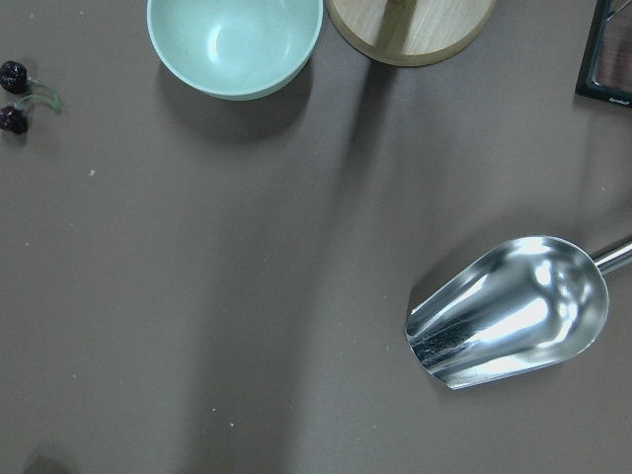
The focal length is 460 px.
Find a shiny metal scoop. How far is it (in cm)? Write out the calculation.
Location: (510, 311)
Edges: (407, 337), (605, 282)
Size in pixels = sqrt((605 - 407)^2 + (337 - 282)^2) = 205 px
Actual size: about 15.1 cm
Distance from the camera = focal length * actual size / size in pixels = 460 * 15.1 / 205 = 33.9 cm
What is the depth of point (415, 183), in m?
0.388
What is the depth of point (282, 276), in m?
0.386
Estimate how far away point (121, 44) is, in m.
0.405
